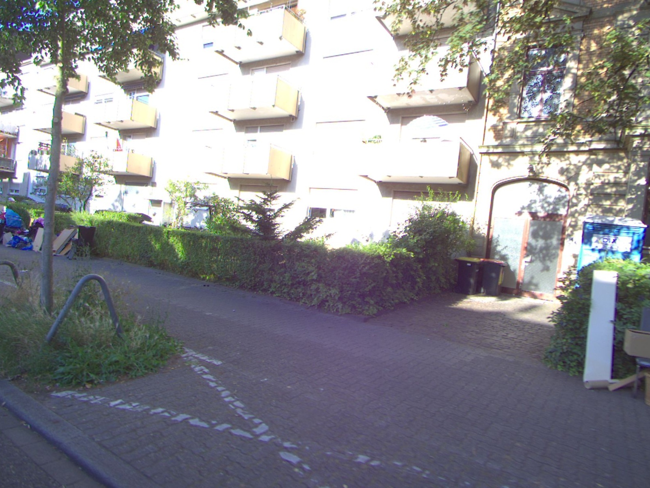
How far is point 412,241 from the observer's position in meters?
10.1

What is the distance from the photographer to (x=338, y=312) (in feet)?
24.7

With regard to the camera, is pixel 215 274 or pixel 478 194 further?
pixel 478 194

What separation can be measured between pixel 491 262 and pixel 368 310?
631cm

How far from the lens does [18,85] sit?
219 inches

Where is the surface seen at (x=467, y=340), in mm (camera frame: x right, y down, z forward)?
(2316, 1507, 6391)

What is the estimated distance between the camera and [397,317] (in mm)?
7764

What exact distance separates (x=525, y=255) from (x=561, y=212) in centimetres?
164

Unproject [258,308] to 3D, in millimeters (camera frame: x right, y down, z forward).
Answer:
(-1248, 1159, 7532)

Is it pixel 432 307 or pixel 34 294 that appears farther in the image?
pixel 432 307

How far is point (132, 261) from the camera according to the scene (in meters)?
11.7

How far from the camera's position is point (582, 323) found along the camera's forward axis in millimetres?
5182

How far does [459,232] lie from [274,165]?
8526 mm

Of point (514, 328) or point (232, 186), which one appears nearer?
point (514, 328)

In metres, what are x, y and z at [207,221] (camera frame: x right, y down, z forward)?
(-6.04, -1.12, 20.95)

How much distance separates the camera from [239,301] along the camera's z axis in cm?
807

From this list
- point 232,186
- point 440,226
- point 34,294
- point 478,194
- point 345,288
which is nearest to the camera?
point 34,294

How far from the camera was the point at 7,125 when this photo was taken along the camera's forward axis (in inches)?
1340

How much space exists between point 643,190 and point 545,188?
114 inches

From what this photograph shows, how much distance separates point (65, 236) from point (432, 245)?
1125cm

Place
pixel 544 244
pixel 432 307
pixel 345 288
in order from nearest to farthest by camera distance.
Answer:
1. pixel 345 288
2. pixel 432 307
3. pixel 544 244

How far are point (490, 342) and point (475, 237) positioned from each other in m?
7.43

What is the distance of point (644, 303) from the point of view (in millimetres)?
5009
